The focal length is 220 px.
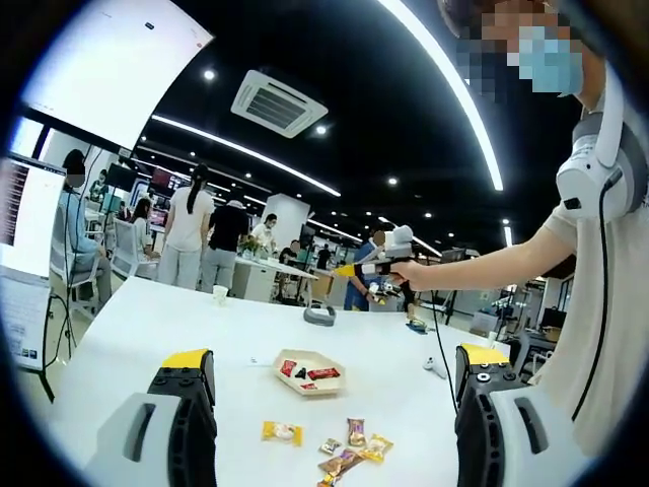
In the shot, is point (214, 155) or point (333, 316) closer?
point (333, 316)

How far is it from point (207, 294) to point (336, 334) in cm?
66.1

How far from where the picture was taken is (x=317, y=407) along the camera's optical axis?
0.389 m

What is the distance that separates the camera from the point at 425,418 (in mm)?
382

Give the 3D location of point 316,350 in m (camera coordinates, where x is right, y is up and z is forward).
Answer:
(-0.052, -0.364, 0.722)

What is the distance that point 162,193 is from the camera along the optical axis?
2.027m

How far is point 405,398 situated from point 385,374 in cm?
14.9

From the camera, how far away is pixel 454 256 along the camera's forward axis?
200.2 cm

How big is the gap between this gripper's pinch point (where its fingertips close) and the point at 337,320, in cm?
114.8

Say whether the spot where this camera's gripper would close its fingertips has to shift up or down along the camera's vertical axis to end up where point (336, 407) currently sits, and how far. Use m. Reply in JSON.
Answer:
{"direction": "down", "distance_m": 0.316}

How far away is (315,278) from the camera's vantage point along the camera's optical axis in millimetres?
3951

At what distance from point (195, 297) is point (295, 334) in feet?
1.591

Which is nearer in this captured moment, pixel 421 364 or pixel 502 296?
pixel 421 364

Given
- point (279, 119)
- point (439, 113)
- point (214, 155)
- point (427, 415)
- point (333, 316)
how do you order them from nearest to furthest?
point (427, 415)
point (333, 316)
point (439, 113)
point (279, 119)
point (214, 155)

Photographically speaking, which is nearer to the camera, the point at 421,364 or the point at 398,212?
the point at 421,364

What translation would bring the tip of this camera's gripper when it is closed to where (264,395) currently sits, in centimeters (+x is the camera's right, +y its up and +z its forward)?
(-14.5, -26.9, 25.5)

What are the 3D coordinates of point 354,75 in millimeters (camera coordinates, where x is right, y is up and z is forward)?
(231, 1728, 1596)

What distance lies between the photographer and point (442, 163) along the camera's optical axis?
2702 mm

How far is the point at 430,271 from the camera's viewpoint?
1.471ft

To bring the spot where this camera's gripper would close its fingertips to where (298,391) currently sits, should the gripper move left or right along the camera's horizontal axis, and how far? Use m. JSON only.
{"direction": "left", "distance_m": 0.073}

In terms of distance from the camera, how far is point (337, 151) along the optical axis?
329.2 centimetres

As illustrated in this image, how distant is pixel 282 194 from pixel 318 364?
6.037 metres

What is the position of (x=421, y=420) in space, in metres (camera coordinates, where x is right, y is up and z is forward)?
(0.225, -0.424, 0.373)

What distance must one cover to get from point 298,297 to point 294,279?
45.6cm

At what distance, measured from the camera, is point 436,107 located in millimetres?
1685

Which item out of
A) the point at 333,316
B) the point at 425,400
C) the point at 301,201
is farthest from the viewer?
the point at 301,201

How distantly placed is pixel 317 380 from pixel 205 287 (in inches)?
84.57
